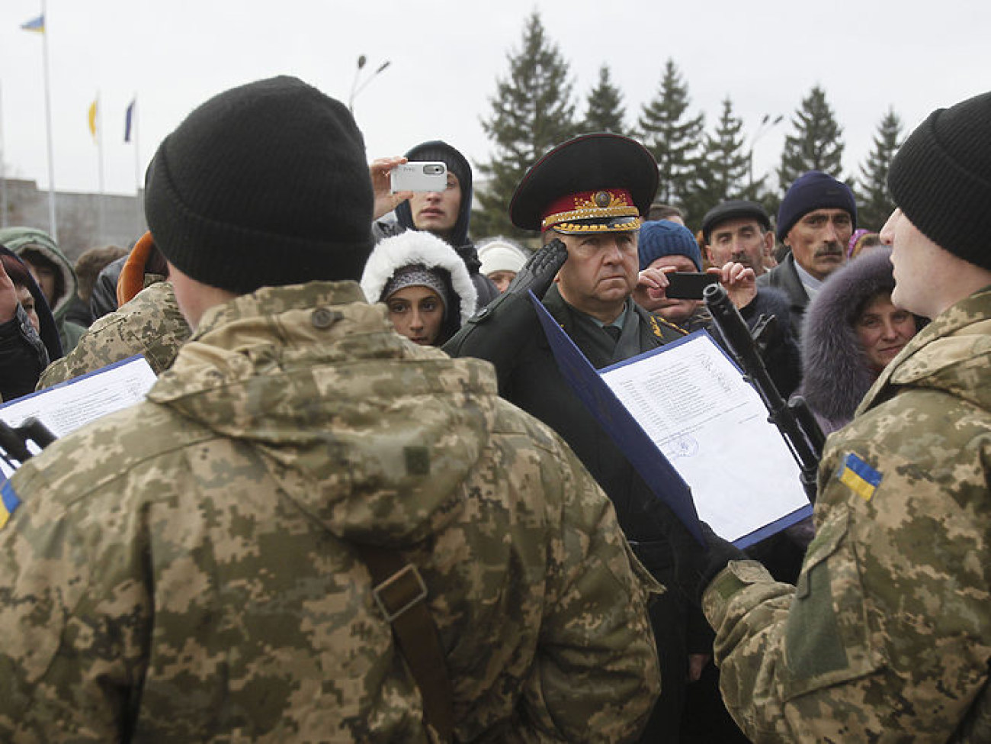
Query: How much is the width of the grey knit hat at x=261, y=189?
Result: 0.21 m
Query: checking depth order, the rifle at x=766, y=389 or the grey knit hat at x=261, y=189 nearer the camera?
Result: The grey knit hat
